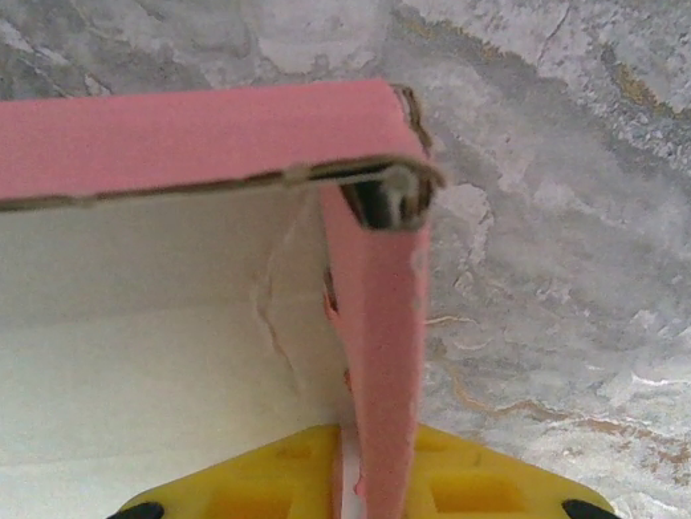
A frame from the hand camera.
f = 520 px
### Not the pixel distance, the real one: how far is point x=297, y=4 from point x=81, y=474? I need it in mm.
114 mm

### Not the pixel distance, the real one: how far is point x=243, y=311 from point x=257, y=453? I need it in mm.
34 mm

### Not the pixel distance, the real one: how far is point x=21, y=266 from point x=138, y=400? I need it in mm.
37 mm

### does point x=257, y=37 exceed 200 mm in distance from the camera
Nope

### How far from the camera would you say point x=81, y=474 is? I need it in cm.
12 cm

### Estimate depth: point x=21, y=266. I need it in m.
0.10 m

